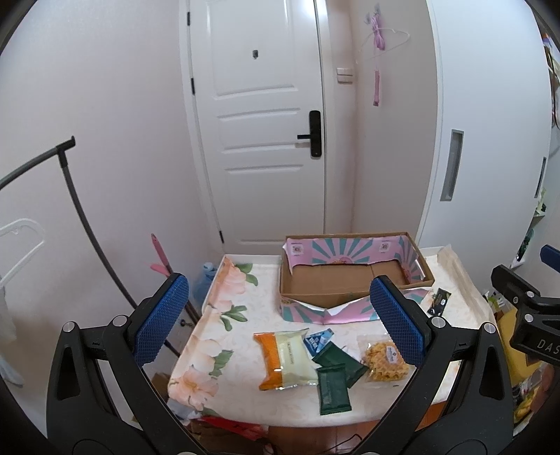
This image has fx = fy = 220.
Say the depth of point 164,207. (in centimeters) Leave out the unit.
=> 98.7
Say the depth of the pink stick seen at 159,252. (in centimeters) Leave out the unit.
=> 58.2
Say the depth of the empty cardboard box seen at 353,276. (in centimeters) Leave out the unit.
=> 50.2
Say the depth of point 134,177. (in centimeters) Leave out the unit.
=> 75.8
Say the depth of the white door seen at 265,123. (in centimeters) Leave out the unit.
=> 115.5
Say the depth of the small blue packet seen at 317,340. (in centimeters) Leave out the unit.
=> 35.2
